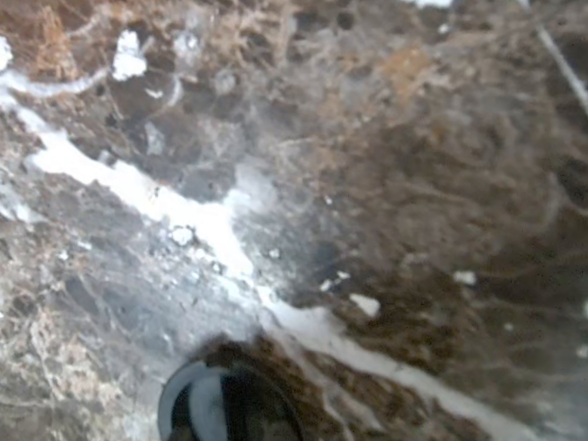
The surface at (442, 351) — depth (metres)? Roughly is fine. 0.10 m
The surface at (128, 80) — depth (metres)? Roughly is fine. 0.10 m
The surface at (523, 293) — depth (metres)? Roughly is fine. 0.09 m
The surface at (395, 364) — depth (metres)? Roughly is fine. 0.10 m
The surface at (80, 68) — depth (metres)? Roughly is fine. 0.10 m
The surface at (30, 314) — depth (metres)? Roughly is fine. 0.12 m
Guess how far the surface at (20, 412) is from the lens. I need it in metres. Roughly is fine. 0.13 m
